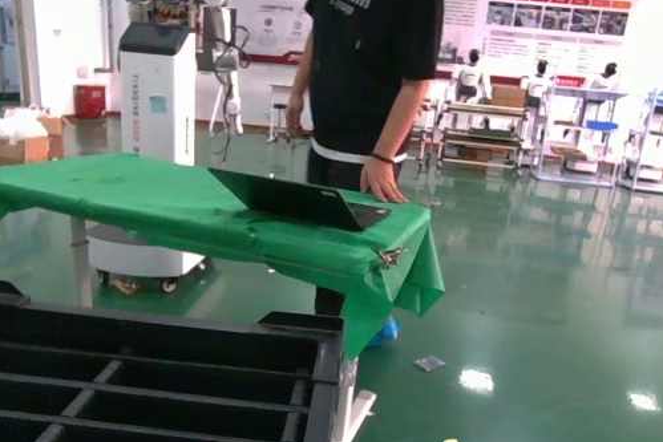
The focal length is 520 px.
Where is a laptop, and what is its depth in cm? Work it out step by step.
Position in the image: (290, 199)
Endpoints: (225, 187), (385, 218)
Size in pixels = √((385 − 225)² + (218 − 187)²) = 163 px
Actual size ≈ 39.4 cm
Depth = focal length × actual size ÷ size in pixels = 520 × 39.4 ÷ 163 = 125.7 cm
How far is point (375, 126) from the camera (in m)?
1.562
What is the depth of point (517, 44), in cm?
645.0
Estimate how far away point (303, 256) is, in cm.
108.2
